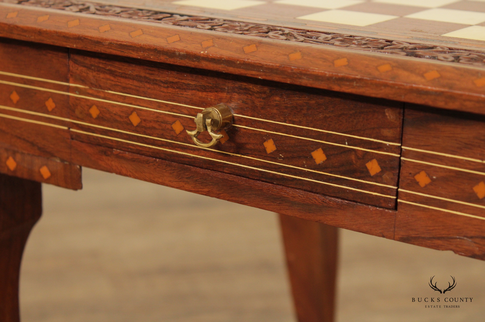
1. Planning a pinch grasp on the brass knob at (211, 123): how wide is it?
A gripper closing on the brass knob at (211, 123) needs an opening of about 16 mm.
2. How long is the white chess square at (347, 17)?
The real-world length of the white chess square at (347, 17) comes to approximately 54 mm.
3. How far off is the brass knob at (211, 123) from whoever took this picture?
Measured from the camera, the brass knob at (211, 123) is 456 mm away.
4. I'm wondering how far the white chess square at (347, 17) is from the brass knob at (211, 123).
In the real scene, the brass knob at (211, 123) and the white chess square at (347, 17) are separated by 105 mm, point to point.
